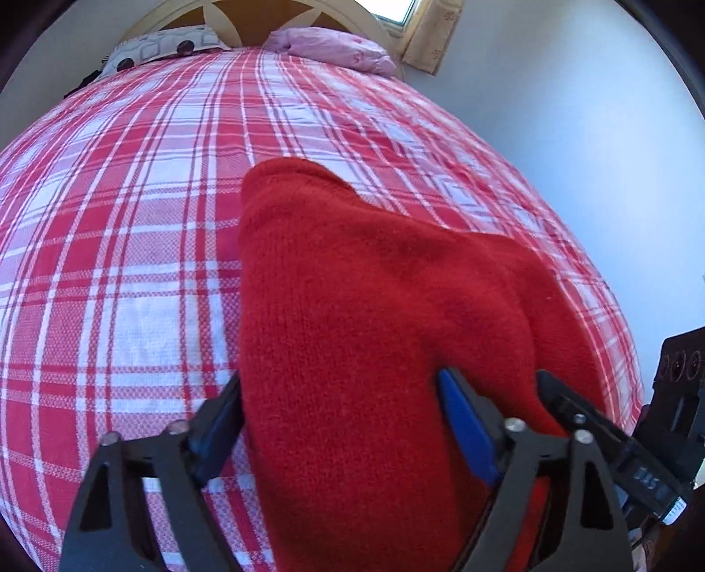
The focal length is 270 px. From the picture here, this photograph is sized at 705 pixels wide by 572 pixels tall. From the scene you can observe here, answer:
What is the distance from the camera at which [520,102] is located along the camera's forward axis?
1.093 metres

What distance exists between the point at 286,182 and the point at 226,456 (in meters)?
0.134

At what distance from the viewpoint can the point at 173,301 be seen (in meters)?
0.129

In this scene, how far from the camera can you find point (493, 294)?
0.391 ft

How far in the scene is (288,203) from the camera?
12.2 cm

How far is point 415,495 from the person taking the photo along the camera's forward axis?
71 mm

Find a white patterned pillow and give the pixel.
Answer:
[162, 46]

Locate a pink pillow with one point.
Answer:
(335,53)

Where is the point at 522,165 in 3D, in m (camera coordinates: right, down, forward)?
(1.094, -0.828, 1.233)

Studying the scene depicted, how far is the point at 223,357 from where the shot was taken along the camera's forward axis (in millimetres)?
122

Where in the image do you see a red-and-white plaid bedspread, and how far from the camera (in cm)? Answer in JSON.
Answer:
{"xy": [132, 246], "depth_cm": 13.8}

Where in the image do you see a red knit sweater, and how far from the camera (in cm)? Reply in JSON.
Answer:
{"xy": [361, 335], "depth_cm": 9.4}

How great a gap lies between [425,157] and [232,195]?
0.964 feet

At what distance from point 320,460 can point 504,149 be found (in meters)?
1.936

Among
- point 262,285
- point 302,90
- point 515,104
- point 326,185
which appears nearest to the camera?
point 262,285

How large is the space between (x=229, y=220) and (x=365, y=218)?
10.5 cm

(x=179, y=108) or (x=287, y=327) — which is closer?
(x=287, y=327)

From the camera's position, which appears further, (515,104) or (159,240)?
(515,104)

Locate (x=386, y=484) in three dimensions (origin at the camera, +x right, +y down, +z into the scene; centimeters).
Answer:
(1.3, 5.9, 7.1)

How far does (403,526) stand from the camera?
6.4 centimetres

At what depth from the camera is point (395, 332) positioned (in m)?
0.099
